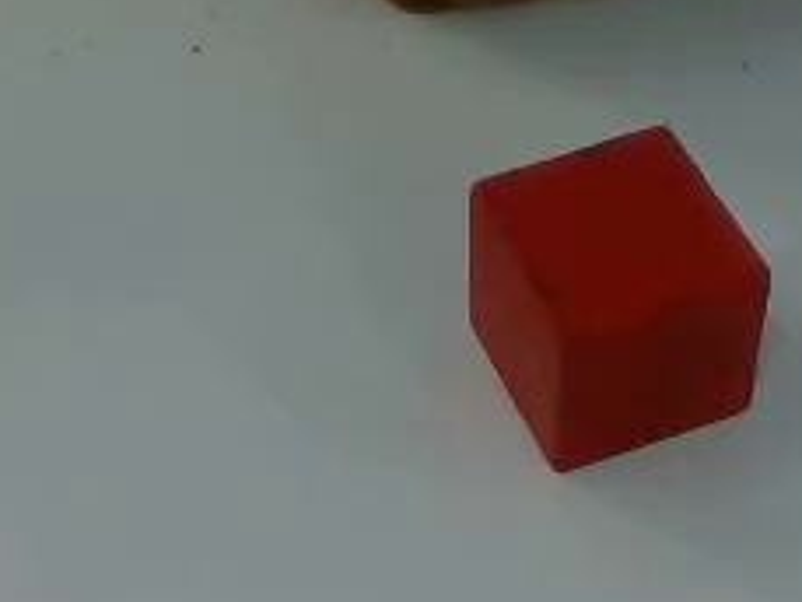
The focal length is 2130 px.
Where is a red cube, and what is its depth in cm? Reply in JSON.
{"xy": [618, 278], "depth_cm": 44.8}
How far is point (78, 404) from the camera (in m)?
0.499
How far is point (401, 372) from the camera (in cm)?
49.9
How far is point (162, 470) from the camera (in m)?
0.484
